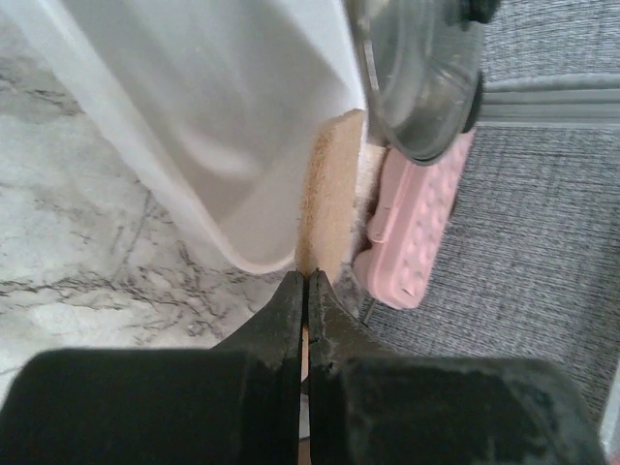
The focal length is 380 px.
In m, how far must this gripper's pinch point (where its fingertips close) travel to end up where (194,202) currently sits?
0.062

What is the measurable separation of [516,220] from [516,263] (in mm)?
61

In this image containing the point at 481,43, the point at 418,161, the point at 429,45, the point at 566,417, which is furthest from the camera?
the point at 429,45

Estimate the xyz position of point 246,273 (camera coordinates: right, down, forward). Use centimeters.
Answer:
(-5.4, 3.2, 31.3)

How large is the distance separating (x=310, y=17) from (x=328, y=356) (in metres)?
0.239

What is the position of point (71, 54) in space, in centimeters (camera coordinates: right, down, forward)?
(-8.8, -6.5, 13.7)

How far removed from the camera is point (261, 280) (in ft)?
1.074

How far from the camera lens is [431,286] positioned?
0.540 metres

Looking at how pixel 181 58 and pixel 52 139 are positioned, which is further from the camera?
pixel 181 58

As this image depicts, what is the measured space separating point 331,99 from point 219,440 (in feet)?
0.873

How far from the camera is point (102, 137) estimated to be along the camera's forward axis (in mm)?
203

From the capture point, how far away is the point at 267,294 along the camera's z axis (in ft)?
1.109

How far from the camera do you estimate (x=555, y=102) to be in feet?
1.713

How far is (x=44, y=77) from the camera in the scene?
17.7cm

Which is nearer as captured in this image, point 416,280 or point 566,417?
point 566,417

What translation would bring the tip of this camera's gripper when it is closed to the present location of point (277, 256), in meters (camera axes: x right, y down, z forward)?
(-0.016, -0.004, 0.092)

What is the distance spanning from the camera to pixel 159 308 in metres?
0.252

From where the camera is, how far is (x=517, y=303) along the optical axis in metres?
0.479

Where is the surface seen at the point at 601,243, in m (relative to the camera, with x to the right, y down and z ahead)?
(0.349, 0.011, 0.455)

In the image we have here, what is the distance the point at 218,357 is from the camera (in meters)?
0.034

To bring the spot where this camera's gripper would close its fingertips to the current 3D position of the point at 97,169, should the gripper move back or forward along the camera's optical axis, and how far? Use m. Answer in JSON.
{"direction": "forward", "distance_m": 0.055}

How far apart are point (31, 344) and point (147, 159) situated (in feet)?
0.401

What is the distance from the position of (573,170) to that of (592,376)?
0.843 feet

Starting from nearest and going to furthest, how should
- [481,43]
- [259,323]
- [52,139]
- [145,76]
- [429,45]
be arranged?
[259,323] < [52,139] < [145,76] < [481,43] < [429,45]

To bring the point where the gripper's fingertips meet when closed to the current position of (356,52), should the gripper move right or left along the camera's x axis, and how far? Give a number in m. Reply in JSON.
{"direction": "right", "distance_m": 0.035}

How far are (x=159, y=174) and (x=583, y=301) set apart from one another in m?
0.489

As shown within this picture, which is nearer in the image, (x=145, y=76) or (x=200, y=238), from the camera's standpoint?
(x=145, y=76)
